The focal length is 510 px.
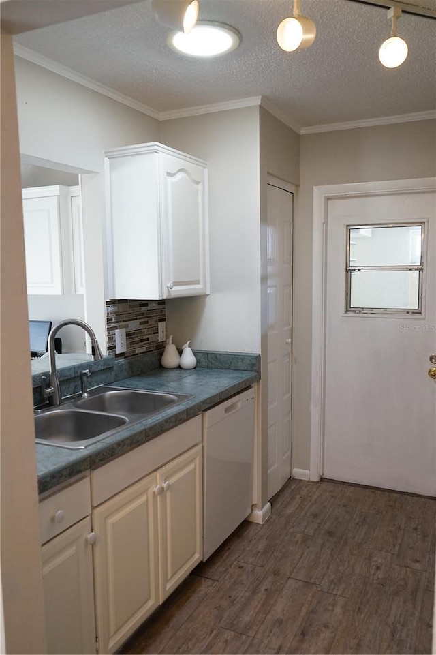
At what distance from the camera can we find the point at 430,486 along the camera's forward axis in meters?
3.30

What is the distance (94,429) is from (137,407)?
35 cm

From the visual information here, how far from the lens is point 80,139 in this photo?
8.10ft

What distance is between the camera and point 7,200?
1251mm

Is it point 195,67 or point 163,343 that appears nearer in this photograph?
point 195,67

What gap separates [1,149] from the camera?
4.05ft

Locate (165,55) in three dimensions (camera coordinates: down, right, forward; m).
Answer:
(-1.19, -0.23, 2.24)

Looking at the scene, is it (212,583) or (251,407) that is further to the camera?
(251,407)

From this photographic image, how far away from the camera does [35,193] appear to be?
134 inches

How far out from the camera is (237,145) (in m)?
2.88

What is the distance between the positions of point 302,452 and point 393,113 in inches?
89.9

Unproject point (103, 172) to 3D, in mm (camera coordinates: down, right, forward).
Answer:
(-798, -586, 2619)

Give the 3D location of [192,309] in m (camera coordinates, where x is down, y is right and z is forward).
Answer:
(-0.11, -0.16, 3.11)

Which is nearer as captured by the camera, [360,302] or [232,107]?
[232,107]

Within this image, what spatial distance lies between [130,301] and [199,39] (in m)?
1.36

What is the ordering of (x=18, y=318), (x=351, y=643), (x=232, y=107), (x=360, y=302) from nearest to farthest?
(x=18, y=318) < (x=351, y=643) < (x=232, y=107) < (x=360, y=302)

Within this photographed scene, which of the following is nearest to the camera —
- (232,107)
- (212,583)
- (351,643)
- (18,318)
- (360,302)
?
(18,318)

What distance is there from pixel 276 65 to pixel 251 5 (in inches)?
22.1

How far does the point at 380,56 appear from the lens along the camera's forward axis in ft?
5.26

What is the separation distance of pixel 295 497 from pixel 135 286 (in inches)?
69.5

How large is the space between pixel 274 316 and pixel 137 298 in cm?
98

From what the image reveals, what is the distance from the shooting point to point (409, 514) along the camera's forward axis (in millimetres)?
3092

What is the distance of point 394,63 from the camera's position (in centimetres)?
160
